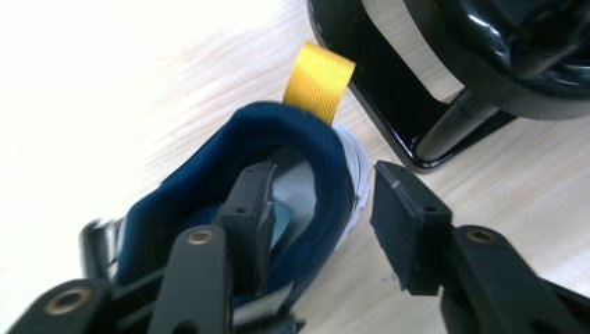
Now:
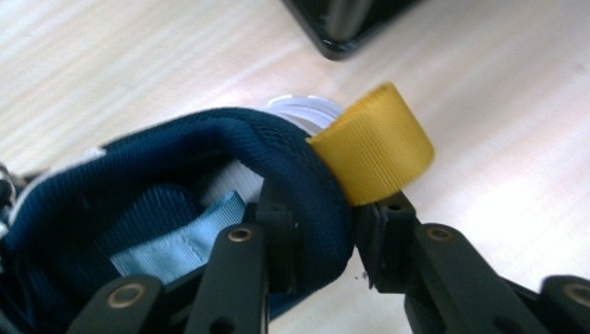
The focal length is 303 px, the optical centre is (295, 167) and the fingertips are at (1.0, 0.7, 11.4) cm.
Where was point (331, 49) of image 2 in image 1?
[414, 164]
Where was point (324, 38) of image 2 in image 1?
[410, 154]
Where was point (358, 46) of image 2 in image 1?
[438, 164]
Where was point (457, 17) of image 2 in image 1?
[527, 143]
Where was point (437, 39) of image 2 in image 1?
[509, 162]
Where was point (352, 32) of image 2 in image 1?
[440, 155]
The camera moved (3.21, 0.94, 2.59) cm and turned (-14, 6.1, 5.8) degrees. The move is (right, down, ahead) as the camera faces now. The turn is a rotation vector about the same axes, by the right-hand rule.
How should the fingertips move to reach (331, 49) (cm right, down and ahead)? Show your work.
Same point in image 1: (414, 164)
Lens distortion: small
Corrected for the turn = (414, 164) rotated by (14, -6.1, -5.8) degrees = (377, 79)
Parallax in x = 377 − 331 = 46 px
Pixels from centre = 377 − 295 = 82 px
Depth = (focal length × move right − pixels from centre × move ahead) / parallax = (303 × 3.21 − 82 × 2.59) / 46 = (972.63 − 212.38) / 46 = 760.25 / 46 = 16.5 cm
Right of the camera = (x − centre x) × depth / focal length = (331 − 295) × 16.5 / 303 = 2.0 cm
Down from the camera = (y − centre y) × depth / focal length = (49 − 167) × 16.5 / 303 = -6.4 cm
Offset = (right, down, depth) − fingertips = (2.0, -6.4, 16.5) − (1.0, 0.7, 11.4) = (1.0, -7.1, 5.1) cm
Is that point where the fingertips would close? no
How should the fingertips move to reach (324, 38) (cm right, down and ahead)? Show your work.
Same point in image 1: (410, 154)
Lens distortion: small
Corrected for the turn = (410, 154) rotated by (14, -6.1, -5.8) degrees = (373, 69)
Parallax in x = 373 − 324 = 49 px
Pixels from centre = 373 − 295 = 78 px
Depth = (focal length × move right − pixels from centre × move ahead) / parallax = (303 × 3.21 − 78 × 2.59) / 49 = (972.63 − 202.02) / 49 = 770.61 / 49 = 15.7 cm
Right of the camera = (x − centre x) × depth / focal length = (324 − 295) × 15.7 / 303 = 1.5 cm
Down from the camera = (y − centre y) × depth / focal length = (38 − 167) × 15.7 / 303 = -6.7 cm
Offset = (right, down, depth) − fingertips = (1.5, -6.7, 15.7) − (1.0, 0.7, 11.4) = (0.5, -7.4, 4.3) cm
Is that point where the fingertips would close? no
